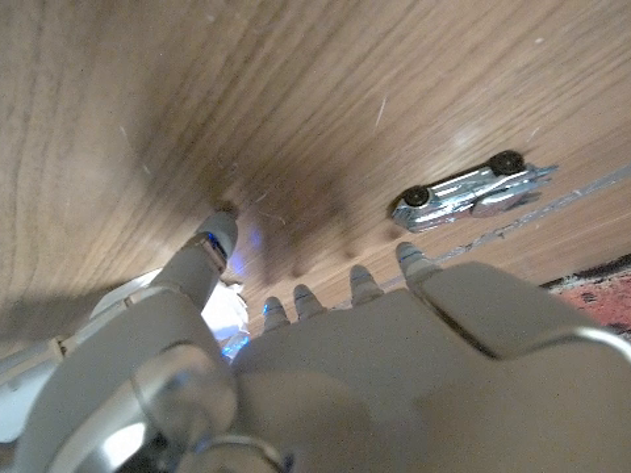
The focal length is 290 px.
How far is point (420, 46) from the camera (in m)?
0.10
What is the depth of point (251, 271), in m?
0.21
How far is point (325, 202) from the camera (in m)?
0.16
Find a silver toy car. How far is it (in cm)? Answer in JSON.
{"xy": [472, 193], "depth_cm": 15.6}
